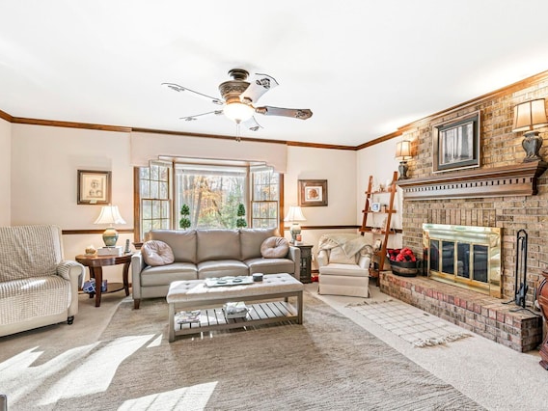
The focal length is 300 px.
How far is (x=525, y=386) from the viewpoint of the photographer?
209 centimetres

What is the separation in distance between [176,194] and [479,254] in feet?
15.2

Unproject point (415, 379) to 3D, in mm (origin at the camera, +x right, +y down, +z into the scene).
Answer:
(1028, 1266, 2174)

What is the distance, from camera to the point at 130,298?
415 cm

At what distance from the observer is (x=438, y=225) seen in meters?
3.97

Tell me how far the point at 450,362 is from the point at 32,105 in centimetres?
520

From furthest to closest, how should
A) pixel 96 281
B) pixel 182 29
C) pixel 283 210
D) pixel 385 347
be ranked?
pixel 283 210, pixel 96 281, pixel 385 347, pixel 182 29

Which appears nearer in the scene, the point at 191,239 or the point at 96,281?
the point at 96,281

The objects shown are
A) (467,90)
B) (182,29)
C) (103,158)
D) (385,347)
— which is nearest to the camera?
(182,29)

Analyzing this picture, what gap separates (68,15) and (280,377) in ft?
9.42

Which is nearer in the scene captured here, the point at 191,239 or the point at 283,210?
the point at 191,239

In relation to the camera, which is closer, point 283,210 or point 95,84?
point 95,84

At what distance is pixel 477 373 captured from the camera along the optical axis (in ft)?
7.38

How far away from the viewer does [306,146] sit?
221 inches

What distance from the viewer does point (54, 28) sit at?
2114 mm

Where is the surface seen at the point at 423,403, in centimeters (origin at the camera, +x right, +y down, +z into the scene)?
(95, 127, 191)

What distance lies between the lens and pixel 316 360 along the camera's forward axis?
245 cm

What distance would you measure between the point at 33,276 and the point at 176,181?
2557 millimetres

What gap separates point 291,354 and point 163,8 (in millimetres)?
2726

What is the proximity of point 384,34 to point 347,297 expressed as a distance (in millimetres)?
3205

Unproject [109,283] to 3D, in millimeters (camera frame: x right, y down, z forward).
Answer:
(-2487, 1176, 4560)

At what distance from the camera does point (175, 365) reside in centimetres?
240

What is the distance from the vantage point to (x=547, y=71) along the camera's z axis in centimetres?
272
